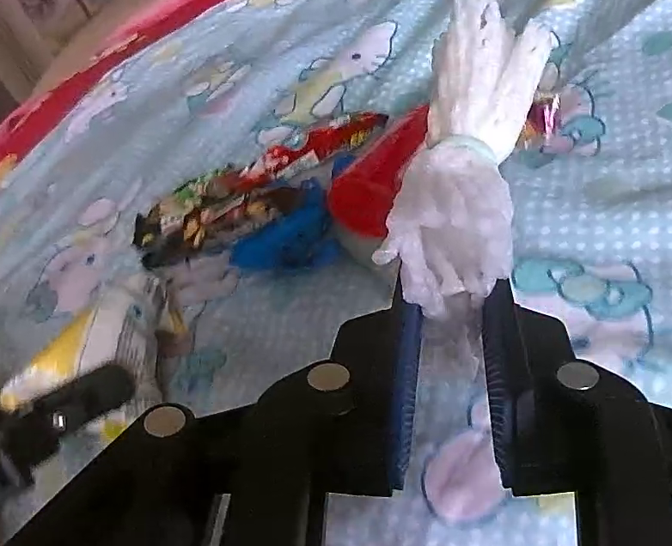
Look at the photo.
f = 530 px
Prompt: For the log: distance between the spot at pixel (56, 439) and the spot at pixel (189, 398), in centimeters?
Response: 6.8 centimeters

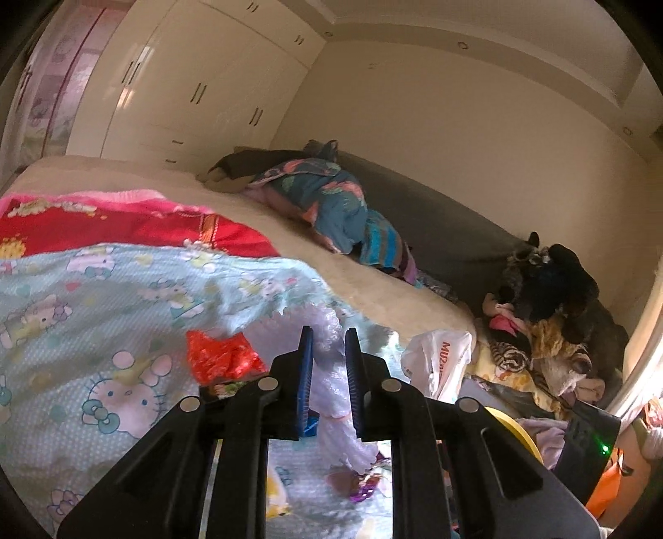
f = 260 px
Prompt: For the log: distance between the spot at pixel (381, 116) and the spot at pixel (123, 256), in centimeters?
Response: 247.3 centimeters

